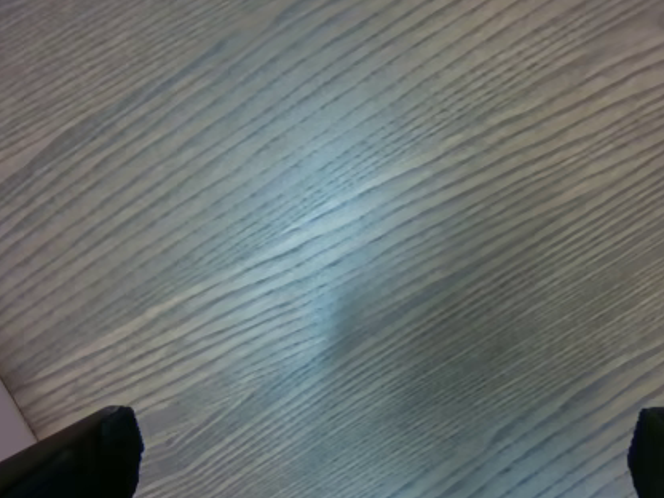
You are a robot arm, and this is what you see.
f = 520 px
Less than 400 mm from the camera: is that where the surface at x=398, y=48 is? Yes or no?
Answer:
Yes
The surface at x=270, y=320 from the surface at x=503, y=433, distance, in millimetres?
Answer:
Approximately 153 mm
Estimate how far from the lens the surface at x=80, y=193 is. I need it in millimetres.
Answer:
Approximately 323 mm
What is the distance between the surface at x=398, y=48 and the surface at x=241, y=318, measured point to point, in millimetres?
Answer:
Approximately 186 mm
